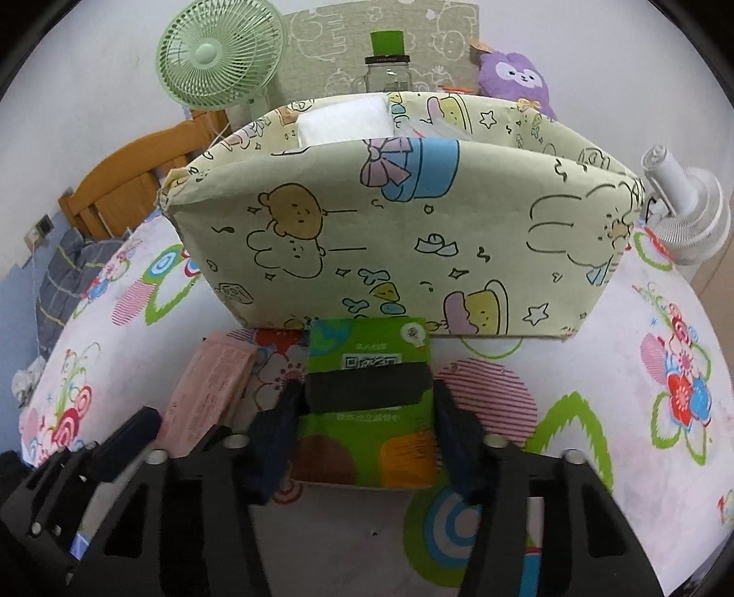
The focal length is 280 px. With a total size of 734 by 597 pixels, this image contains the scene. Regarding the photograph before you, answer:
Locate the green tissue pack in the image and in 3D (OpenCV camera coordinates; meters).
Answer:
[369, 404], at (0.001, 0.032, 0.098)

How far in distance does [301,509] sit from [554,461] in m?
0.097

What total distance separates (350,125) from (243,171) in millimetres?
119

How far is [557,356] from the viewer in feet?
0.412

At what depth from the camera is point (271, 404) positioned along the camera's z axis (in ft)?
0.421

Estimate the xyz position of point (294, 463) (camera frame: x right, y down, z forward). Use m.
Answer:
(-0.025, 0.053, 0.089)

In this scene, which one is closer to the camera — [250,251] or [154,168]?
[250,251]

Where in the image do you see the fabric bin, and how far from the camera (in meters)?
(412,239), 0.094 meters

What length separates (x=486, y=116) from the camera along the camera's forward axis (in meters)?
0.159

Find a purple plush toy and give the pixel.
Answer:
(513, 74)

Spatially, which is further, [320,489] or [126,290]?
[126,290]

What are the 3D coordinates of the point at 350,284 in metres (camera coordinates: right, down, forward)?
(-0.006, -0.012, 0.115)

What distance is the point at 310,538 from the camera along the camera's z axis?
0.087 meters

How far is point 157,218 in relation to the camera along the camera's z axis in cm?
31.0

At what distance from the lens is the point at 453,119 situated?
166 mm

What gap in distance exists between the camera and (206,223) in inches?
3.53

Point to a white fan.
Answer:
(687,221)

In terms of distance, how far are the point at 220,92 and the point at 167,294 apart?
12.66 inches

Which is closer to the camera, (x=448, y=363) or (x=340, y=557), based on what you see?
(x=340, y=557)

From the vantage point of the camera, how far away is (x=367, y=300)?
0.121 m

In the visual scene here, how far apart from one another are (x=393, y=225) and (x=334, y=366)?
0.189ft
